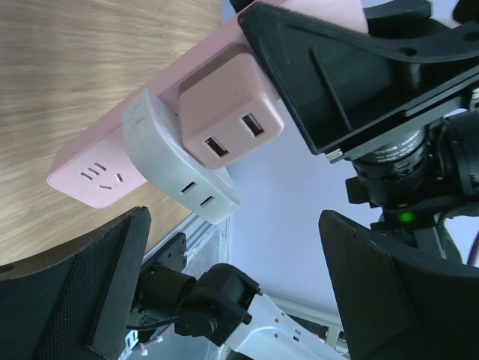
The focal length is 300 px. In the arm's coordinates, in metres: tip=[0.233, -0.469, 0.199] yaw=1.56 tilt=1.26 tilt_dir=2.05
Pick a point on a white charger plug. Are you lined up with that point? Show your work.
White charger plug: pixel (202, 189)
Where the gripper would land if lowered straight down: (68, 187)
Offset right in the picture ~ -0.019 m (as if seen from straight overhead; perspective puts the point's pixel right of the landing spot)
Offset up in the picture ~ 0.023 m
Picture right, in the arm's axes = (cos(yaw), sin(yaw)) = (cos(1.56), sin(1.56)) = (0.011, 1.000)
Picture up, in the arm's axes = (-sin(yaw), cos(yaw)) = (-1.000, 0.011)
Move = offset right * picture right + offset up * picture up = -0.019 * (0.011, 1.000) + 0.023 * (-1.000, 0.011) = (-0.023, -0.019) m
Target = tip + move = (0.233, -0.469) + (-0.023, -0.019) = (0.210, -0.488) m
Length of the move = sqrt((-0.023)**2 + (-0.019)**2) = 0.030 m
Lined up (within 0.02 m)? 0.030 >= 0.02, so no
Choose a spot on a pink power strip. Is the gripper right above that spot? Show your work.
Pink power strip: pixel (93, 172)
Where the gripper would land if lowered straight down: (68, 187)
Offset right in the picture ~ 0.007 m
Offset up in the picture ~ 0.009 m
Picture right, in the arm's axes = (cos(yaw), sin(yaw)) = (cos(1.56), sin(1.56)) = (0.011, 1.000)
Picture up, in the arm's axes = (-sin(yaw), cos(yaw)) = (-1.000, 0.011)
Move = offset right * picture right + offset up * picture up = 0.007 * (0.011, 1.000) + 0.009 * (-1.000, 0.011) = (-0.009, 0.007) m
Target = tip + move = (0.233, -0.469) + (-0.009, 0.007) = (0.224, -0.462) m
Length of the move = sqrt((-0.009)**2 + 0.007**2) = 0.011 m
Lined up (within 0.02 m)? 0.011 < 0.02, so yes
